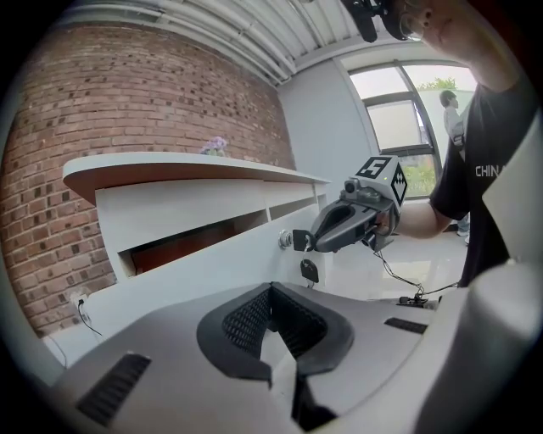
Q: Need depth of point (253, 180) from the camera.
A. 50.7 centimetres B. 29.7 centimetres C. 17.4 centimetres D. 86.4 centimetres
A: B
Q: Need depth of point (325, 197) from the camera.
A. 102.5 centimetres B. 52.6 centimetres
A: A
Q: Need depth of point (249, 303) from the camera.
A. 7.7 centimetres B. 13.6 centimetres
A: A
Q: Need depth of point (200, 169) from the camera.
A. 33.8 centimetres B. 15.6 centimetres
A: B
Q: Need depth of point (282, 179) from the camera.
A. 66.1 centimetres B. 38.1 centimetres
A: B
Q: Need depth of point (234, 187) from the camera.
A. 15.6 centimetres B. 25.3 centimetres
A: B
